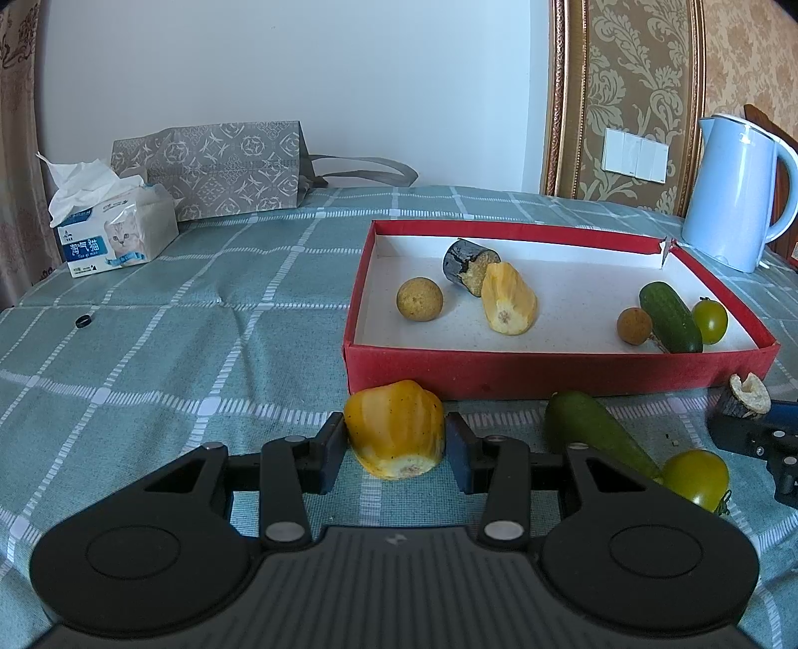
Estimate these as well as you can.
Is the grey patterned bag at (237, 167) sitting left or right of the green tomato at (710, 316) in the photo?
Left.
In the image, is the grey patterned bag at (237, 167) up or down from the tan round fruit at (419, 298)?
Up.
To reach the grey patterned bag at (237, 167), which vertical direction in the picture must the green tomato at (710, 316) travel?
Up.
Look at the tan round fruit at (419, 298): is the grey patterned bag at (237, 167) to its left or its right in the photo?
Left.
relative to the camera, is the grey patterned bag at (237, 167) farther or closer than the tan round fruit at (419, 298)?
Farther.
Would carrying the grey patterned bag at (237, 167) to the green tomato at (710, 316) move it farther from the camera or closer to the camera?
Closer.
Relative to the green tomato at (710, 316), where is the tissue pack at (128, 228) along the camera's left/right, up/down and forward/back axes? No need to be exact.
Left: 53 cm; up: 10 cm; forward: 10 cm.
